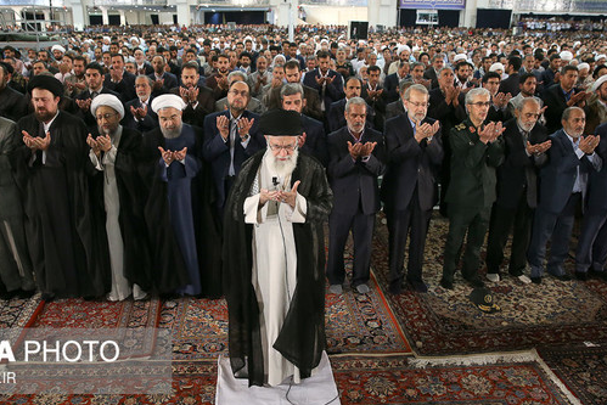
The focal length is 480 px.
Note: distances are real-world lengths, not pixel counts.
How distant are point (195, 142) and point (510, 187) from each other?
113 inches

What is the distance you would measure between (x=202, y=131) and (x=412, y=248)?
7.15ft

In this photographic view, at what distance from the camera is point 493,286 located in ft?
15.4

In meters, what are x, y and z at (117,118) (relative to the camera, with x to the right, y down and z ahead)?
(-1.54, -0.69, 3.93)

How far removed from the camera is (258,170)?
118 inches

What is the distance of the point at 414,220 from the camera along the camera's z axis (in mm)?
4388

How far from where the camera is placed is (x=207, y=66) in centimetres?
936

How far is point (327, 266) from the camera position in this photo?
449 centimetres

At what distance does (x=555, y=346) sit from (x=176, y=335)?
2977 millimetres

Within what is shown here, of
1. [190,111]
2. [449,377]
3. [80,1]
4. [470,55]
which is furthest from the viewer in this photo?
[80,1]

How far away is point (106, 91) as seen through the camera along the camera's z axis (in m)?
5.96

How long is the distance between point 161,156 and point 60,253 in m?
1.20

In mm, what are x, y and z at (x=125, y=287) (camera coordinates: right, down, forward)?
(-1580, 757, 4214)

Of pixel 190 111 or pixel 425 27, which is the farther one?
pixel 425 27

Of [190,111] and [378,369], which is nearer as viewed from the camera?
[378,369]

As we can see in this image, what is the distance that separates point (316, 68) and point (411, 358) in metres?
5.74

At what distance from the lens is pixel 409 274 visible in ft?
15.1

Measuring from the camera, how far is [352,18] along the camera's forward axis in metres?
36.8

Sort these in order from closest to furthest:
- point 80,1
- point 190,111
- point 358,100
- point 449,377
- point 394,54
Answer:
point 449,377, point 358,100, point 190,111, point 394,54, point 80,1

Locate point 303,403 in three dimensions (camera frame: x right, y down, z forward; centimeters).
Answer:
(0, 130, 310)

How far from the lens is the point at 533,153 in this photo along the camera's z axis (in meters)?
4.36

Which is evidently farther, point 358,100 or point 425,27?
point 425,27

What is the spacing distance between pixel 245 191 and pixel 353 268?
1915 mm
